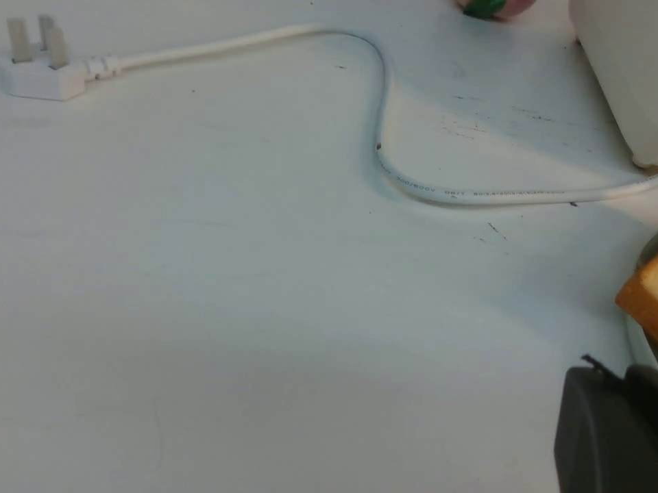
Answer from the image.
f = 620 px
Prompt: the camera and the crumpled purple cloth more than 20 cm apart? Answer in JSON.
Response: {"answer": null}

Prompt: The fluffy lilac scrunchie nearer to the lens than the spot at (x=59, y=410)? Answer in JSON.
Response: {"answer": null}

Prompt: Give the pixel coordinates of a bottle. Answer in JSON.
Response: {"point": null}

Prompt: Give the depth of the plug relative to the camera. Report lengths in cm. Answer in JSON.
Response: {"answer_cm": 29.4}

